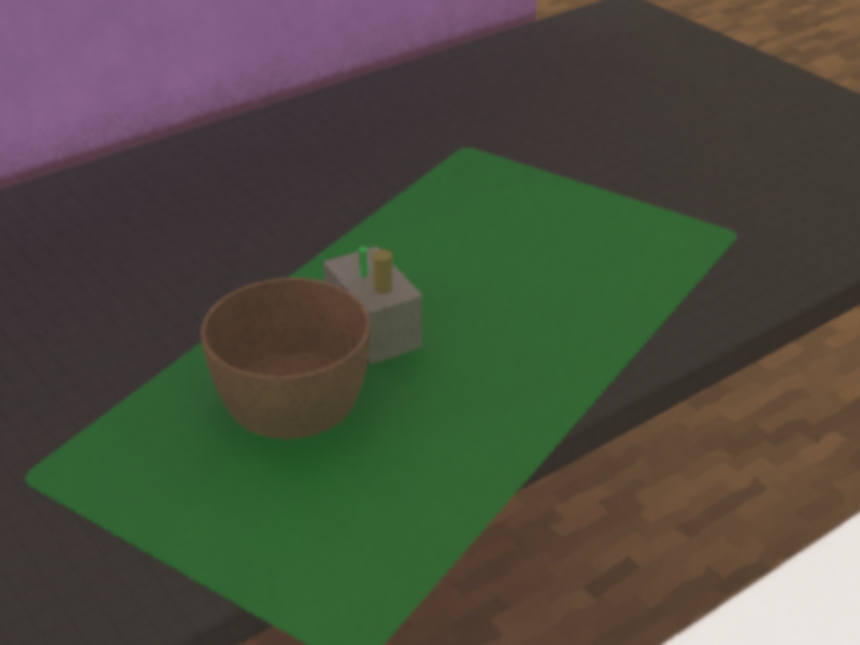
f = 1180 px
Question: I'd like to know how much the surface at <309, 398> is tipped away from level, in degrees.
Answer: ~83 deg

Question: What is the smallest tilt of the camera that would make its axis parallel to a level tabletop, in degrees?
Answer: ~36 deg

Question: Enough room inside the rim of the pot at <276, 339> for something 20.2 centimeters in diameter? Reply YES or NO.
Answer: NO

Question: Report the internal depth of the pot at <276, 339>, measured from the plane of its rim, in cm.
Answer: ~5.4 centimeters

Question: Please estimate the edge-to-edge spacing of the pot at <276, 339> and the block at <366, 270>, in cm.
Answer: ~0.7 centimeters

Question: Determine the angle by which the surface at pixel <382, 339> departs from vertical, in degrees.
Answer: ~0 deg

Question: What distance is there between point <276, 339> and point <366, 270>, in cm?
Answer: ~7.7 centimeters

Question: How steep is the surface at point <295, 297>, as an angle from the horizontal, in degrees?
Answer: ~86 deg

